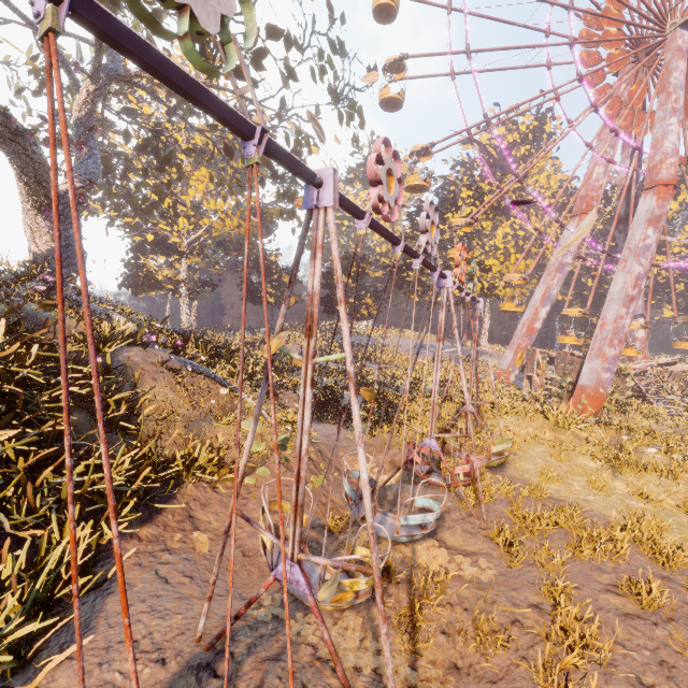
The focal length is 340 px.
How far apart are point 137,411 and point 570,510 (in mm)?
12024

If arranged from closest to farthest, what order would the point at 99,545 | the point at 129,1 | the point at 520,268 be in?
the point at 129,1
the point at 99,545
the point at 520,268

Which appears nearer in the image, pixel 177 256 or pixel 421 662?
pixel 421 662

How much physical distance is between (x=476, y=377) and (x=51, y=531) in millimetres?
15050

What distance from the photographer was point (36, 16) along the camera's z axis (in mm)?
1663

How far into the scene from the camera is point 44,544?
5449 millimetres

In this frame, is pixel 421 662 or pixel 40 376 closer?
pixel 421 662

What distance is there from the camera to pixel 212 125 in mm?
20016

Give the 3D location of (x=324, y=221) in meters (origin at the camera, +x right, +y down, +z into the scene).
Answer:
(-0.22, -1.35, 3.80)

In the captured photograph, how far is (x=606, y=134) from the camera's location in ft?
90.8

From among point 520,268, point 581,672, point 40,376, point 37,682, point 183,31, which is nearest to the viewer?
point 183,31

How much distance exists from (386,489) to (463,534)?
242 centimetres

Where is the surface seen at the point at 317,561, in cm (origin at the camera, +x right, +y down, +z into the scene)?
(-29, 242, 382)

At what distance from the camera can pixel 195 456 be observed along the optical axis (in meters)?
9.04

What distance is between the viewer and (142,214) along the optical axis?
3353 cm

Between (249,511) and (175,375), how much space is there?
17.6 feet

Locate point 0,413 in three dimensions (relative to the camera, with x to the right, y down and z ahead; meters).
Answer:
(-6.15, 1.24, 6.16)

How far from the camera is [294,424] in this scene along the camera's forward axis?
13.1 meters

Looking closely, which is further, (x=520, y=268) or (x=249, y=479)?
(x=520, y=268)

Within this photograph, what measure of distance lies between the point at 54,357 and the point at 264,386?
8.19 metres

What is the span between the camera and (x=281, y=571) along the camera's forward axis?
4.04 metres

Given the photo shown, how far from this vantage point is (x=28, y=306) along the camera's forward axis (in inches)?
404

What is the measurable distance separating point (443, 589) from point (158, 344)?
41.8ft
